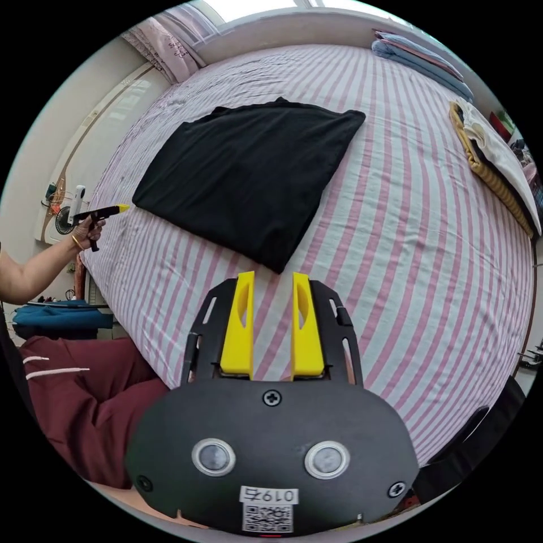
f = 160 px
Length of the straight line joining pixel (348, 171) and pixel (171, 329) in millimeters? 500 mm
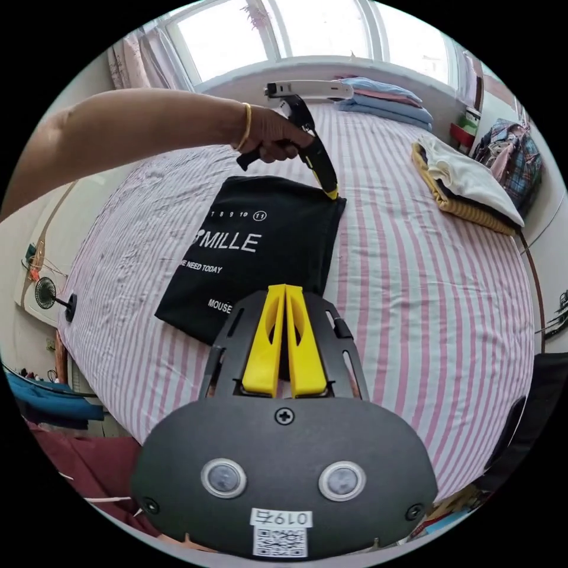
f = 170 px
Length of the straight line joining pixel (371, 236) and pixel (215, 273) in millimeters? 344 mm
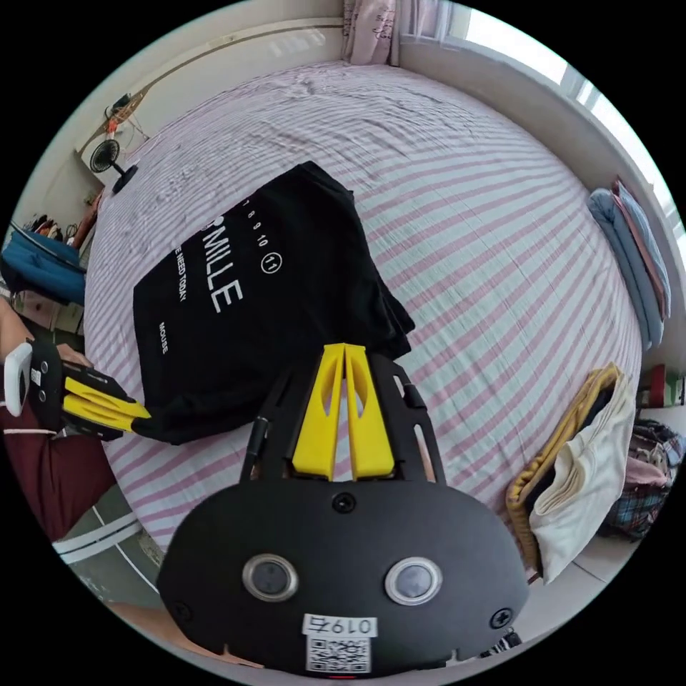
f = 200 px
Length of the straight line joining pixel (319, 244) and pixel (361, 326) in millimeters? 134 mm
